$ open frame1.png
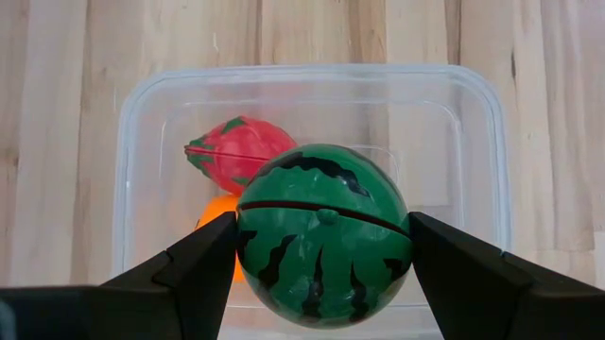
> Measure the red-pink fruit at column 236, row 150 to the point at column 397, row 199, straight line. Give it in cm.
About 10.1 cm, straight-line.
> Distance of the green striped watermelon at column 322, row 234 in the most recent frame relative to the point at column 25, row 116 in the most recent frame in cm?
Close to 27.3 cm.
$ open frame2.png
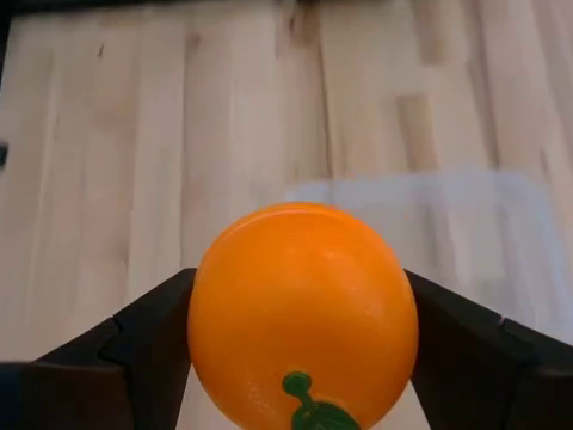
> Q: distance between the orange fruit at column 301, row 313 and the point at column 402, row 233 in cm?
I get 27.9 cm.
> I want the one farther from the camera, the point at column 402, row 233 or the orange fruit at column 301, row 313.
That's the point at column 402, row 233.
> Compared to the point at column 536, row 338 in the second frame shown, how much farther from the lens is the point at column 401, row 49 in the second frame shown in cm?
It's 31.5 cm farther away.
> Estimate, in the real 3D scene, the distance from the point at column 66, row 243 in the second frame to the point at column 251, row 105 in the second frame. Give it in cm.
Just about 21.5 cm.
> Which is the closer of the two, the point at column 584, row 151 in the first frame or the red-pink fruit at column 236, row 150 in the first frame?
The red-pink fruit at column 236, row 150 in the first frame is the nearer one.
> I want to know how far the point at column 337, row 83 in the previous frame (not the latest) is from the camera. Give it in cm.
About 14.5 cm from the camera.
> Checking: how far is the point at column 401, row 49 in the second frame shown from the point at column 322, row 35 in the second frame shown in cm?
About 7.9 cm.
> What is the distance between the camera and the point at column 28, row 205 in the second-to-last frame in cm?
22.8 cm or so.
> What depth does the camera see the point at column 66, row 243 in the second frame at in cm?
I'd estimate 34.1 cm.
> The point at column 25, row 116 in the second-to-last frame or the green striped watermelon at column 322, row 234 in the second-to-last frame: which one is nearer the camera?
The green striped watermelon at column 322, row 234 in the second-to-last frame.
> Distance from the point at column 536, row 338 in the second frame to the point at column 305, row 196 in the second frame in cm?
That's roughly 28.2 cm.
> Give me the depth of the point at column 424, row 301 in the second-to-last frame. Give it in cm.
That's 21.1 cm.
